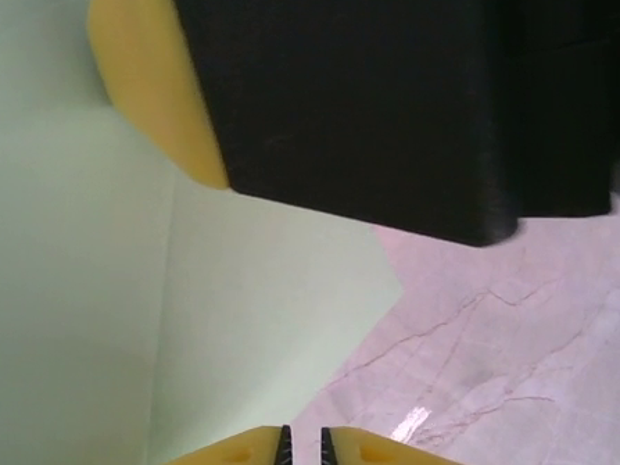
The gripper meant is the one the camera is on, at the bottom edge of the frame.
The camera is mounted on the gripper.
lateral correction for the paper at (85, 314):
Left.
TCP to the paper at (85, 314) along tool axis:
1 centimetre.
Image up/down needed from the gripper axis for the paper at (85, 314):
Up.
